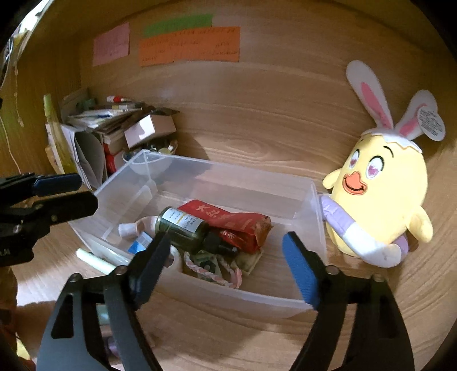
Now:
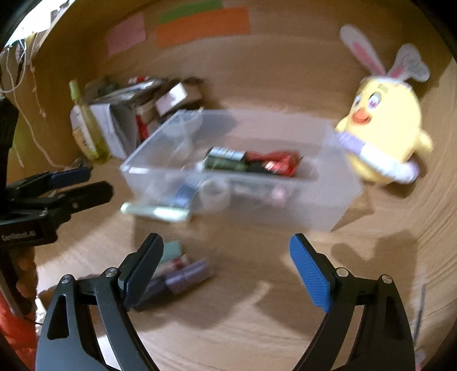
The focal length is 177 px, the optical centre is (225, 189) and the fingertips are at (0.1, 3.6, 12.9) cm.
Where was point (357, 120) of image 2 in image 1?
[349, 186]
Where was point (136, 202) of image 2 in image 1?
[88, 251]
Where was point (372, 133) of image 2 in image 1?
[363, 209]
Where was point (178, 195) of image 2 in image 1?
[129, 252]
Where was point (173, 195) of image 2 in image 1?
[125, 251]
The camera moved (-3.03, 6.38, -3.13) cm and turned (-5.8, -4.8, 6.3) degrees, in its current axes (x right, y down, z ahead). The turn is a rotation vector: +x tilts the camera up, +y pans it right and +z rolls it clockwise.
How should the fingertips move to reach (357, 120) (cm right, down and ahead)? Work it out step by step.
Match in image 1: (349, 186)
Lens distortion: too large to triangulate
Estimated depth: about 19.2 cm
Right of the camera: about 19.6 cm
Down from the camera: about -10.2 cm
Offset = (right, down, depth) - fingertips = (19.6, -10.2, 19.2) - (0.1, 3.6, 12.9) = (19.5, -13.8, 6.3) cm
If I closed now, would that point be between the fingertips? no
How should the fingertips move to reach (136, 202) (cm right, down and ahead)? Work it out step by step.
Match in image 1: (88, 251)
Lens distortion: too large to triangulate
Estimated depth: about 24.5 cm
Right of the camera: about -13.6 cm
Down from the camera: about 2.0 cm
Offset = (right, down, depth) - fingertips = (-13.6, 2.0, 24.5) - (0.1, 3.6, 12.9) = (-13.7, -1.6, 11.6) cm
If I closed now, would that point be between the fingertips? no
